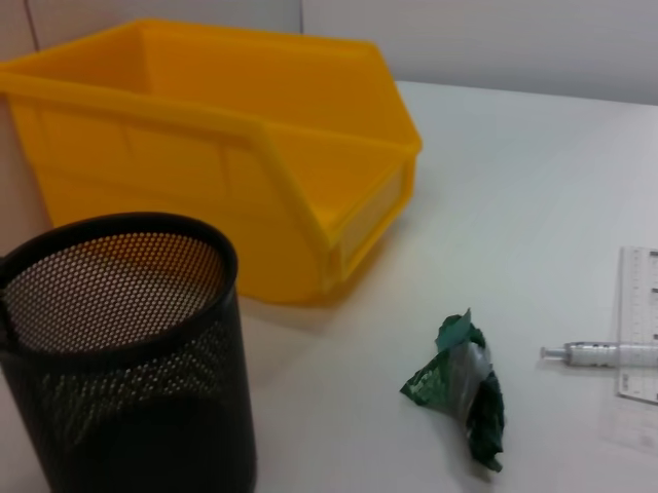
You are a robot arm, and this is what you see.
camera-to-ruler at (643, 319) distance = 337 millimetres
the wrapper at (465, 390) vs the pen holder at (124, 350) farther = The wrapper
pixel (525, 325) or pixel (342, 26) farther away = Pixel (342, 26)
